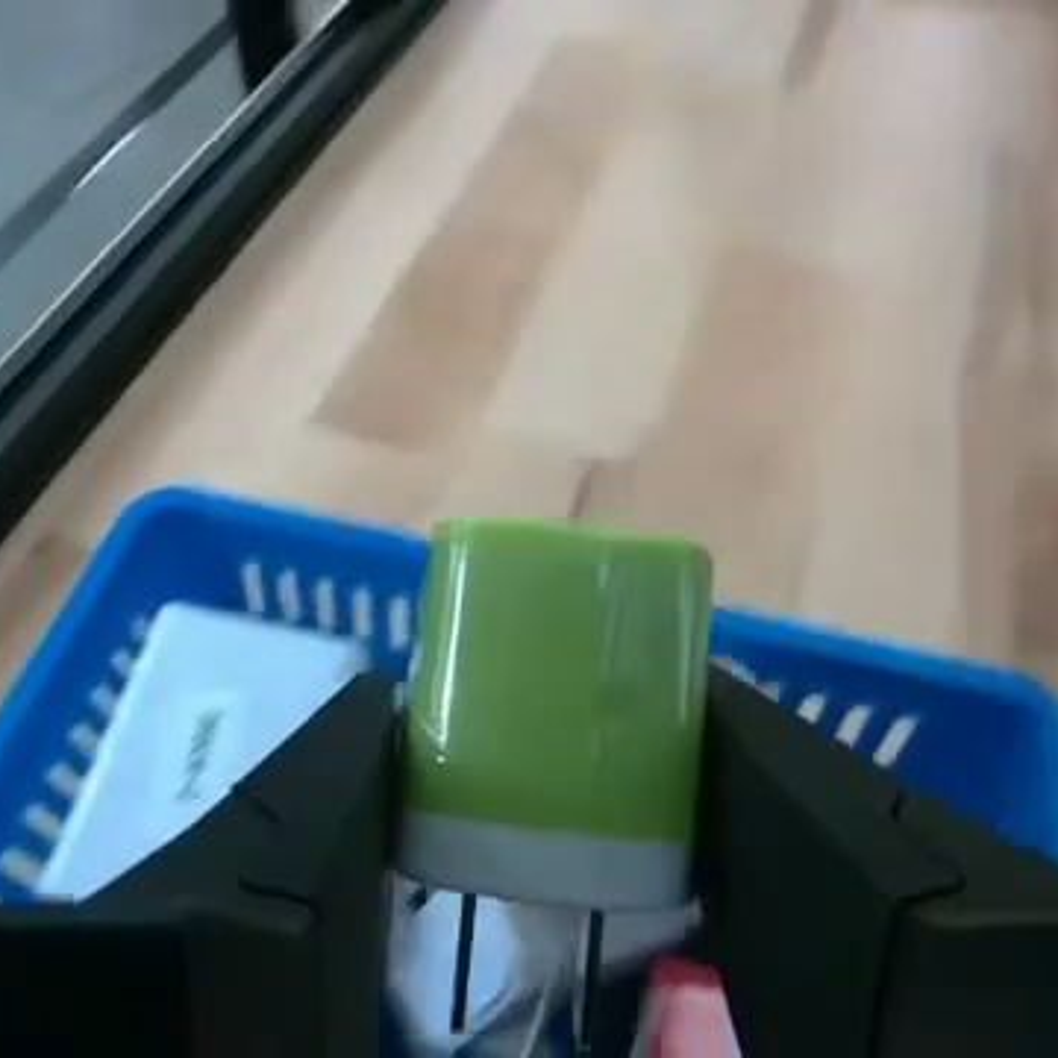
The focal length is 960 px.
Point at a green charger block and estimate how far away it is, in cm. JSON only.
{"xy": [556, 689], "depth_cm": 8.2}
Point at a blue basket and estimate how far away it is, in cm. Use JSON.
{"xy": [956, 721], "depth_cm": 14.1}
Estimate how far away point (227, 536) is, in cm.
16.2
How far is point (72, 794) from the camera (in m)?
0.147
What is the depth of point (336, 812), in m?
0.070
